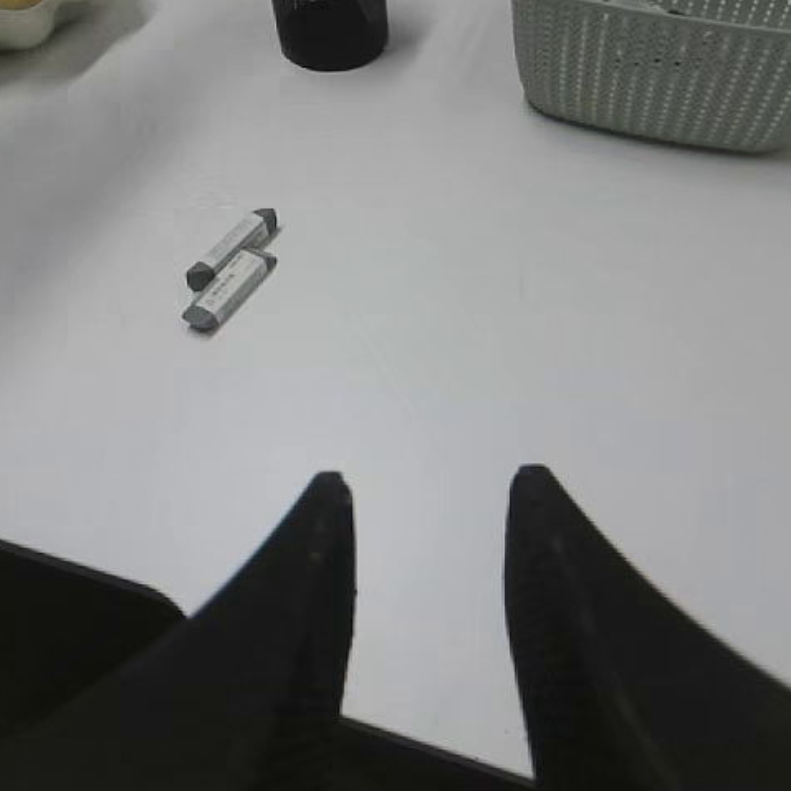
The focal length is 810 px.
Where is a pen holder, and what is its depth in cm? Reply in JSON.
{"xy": [330, 33], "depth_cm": 51.7}
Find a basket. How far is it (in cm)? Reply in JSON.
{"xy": [715, 71], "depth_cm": 43.3}
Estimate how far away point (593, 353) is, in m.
0.393
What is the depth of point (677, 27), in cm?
41.8
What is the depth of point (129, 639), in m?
0.315
